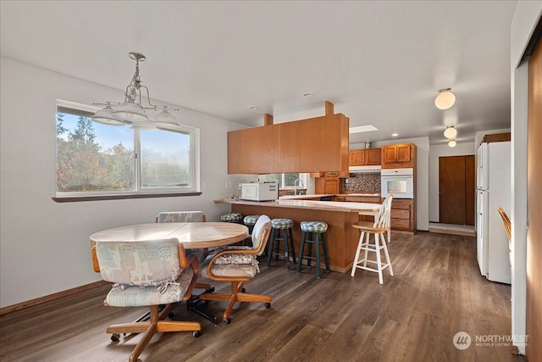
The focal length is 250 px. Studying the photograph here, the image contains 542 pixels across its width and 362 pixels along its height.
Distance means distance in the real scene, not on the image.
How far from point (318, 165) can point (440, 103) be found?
1.60 m

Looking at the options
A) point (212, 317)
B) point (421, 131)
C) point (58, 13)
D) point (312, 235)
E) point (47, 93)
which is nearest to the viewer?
point (58, 13)

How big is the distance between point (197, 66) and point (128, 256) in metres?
1.83

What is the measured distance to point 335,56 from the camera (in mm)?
2273

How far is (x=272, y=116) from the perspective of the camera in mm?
4387

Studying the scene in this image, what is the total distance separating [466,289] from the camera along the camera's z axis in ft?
9.29

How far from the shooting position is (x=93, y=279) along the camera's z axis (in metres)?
2.95

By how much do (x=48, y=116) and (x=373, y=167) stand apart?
635cm

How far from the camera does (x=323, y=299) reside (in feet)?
8.55

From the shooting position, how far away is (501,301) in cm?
254

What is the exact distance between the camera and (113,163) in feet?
10.6

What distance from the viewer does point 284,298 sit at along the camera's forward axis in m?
2.63

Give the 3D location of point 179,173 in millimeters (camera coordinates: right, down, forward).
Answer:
(-1471, -122, 4027)

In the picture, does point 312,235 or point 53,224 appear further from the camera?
point 312,235

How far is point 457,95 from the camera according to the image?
3287 mm

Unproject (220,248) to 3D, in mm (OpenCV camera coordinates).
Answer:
(-562, 756, 2809)

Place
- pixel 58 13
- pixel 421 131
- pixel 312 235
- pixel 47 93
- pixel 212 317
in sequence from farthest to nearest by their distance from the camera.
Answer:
pixel 421 131
pixel 312 235
pixel 47 93
pixel 212 317
pixel 58 13

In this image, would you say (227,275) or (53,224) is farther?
(53,224)

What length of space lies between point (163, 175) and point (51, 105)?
4.99ft

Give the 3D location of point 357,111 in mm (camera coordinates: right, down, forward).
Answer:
(1406, -1124, 4074)

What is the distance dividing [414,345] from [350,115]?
3.43 meters

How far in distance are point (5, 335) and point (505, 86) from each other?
5.48 m

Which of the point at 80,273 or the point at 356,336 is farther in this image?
the point at 80,273
